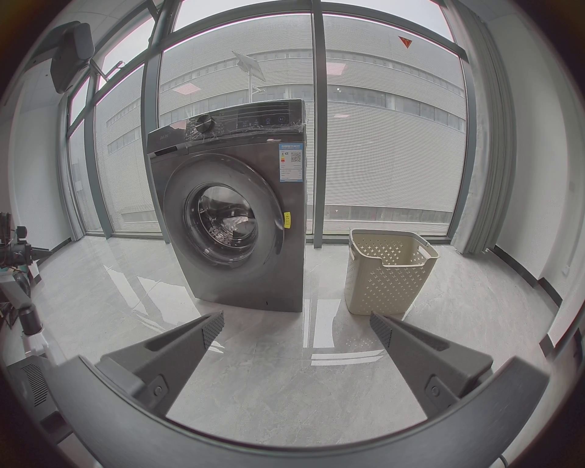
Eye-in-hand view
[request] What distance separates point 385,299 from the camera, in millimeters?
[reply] Maybe 612 mm.
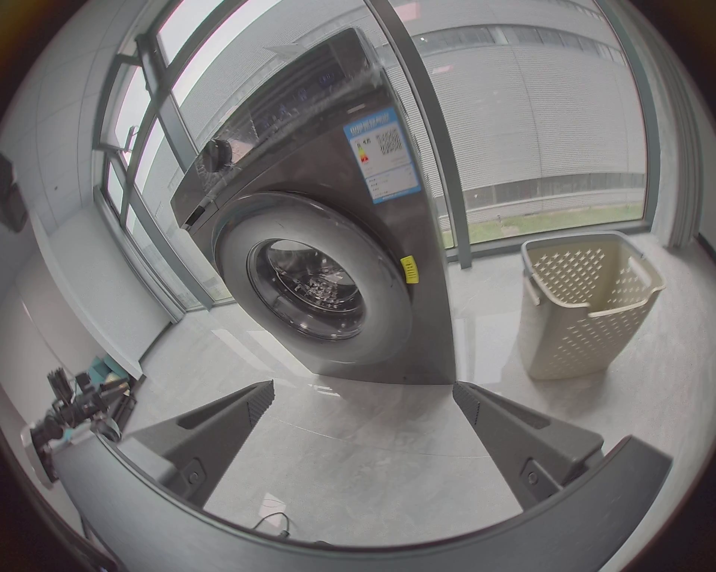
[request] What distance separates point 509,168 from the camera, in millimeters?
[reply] Maybe 645 mm.
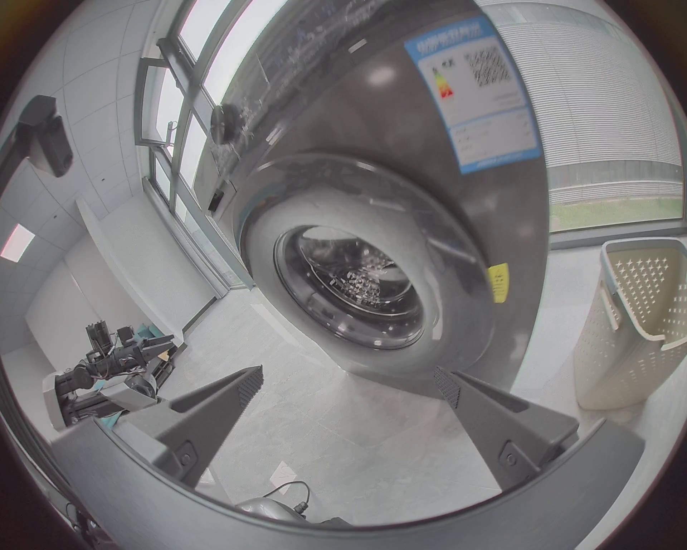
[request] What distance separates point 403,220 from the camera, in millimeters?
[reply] Maybe 182 mm.
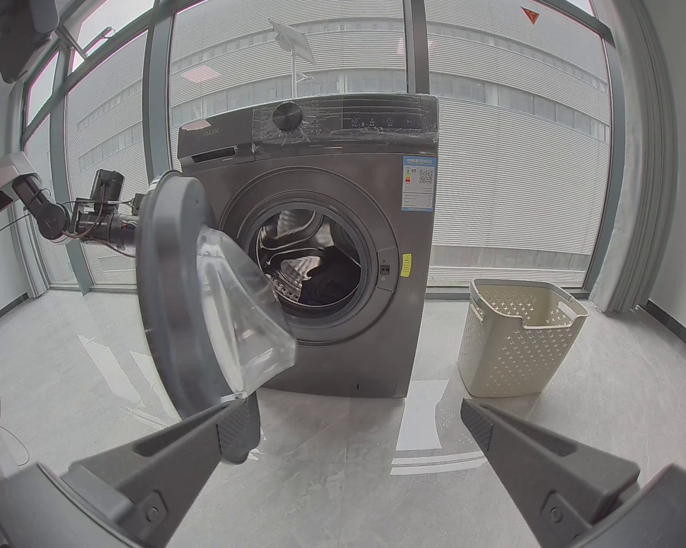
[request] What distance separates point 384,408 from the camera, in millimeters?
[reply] Maybe 665 mm.
